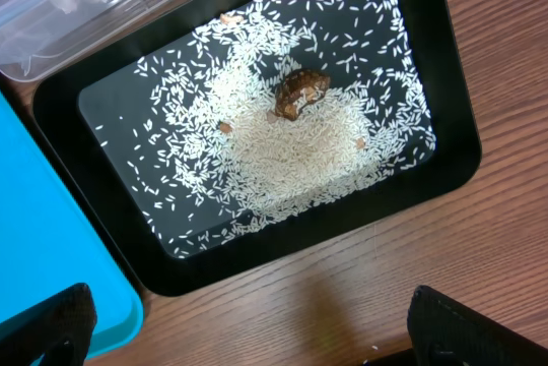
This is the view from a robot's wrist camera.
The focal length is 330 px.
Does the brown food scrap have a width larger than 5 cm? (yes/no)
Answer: No
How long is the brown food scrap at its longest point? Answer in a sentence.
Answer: A ruler laid along the brown food scrap would read about 4.2 cm.
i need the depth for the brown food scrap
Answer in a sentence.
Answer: The distance between the lens and the brown food scrap is 23.1 cm.
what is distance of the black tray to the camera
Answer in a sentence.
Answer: From the viewpoint of this photo, the black tray is 25.1 cm away.
